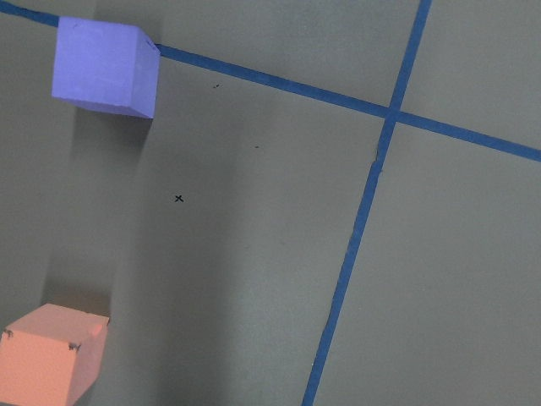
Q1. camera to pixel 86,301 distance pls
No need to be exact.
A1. Approximately 14 inches

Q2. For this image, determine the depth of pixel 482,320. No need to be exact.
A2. Approximately 14 inches

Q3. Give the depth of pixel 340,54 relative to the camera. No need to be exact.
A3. Approximately 14 inches

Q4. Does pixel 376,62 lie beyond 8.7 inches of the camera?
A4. Yep

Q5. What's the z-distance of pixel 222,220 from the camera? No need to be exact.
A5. Approximately 14 inches

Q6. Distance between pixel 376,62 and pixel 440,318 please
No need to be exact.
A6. Approximately 10 inches

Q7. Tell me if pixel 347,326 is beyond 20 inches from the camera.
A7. Nope

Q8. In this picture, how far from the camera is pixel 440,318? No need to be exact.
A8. Approximately 14 inches

